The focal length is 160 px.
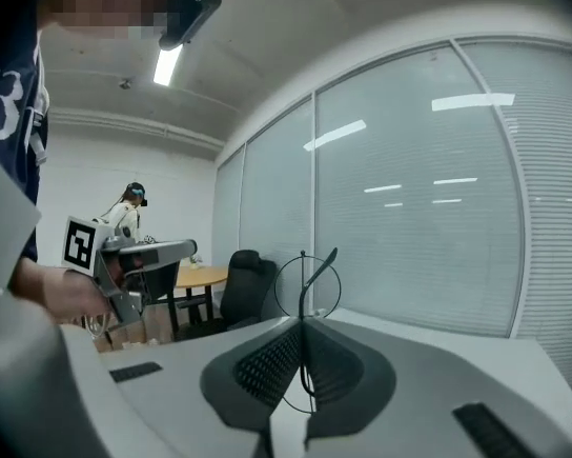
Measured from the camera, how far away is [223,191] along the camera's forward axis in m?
2.34

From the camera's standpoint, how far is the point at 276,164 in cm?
138.9

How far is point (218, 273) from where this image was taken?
1.63 meters

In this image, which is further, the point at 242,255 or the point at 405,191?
the point at 242,255

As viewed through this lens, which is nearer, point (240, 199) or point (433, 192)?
point (433, 192)

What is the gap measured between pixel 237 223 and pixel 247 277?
31.89 inches

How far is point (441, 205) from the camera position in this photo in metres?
0.50

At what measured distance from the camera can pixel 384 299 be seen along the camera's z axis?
65.7cm

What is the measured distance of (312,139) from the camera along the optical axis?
1.08 m

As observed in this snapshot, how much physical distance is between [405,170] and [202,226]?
2.78 m

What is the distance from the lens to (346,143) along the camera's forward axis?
0.89m

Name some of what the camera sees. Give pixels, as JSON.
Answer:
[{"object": "glasses", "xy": [302, 278]}]

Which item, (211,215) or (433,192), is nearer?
(433,192)

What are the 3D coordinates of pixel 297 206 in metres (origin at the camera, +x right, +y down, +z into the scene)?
(0.080, -0.162, 1.155)

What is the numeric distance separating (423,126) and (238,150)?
208.6cm

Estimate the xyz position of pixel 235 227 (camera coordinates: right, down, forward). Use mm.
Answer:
(-624, -16, 1919)

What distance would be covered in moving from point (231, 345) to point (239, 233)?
1.83 metres

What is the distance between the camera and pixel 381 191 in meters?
0.72
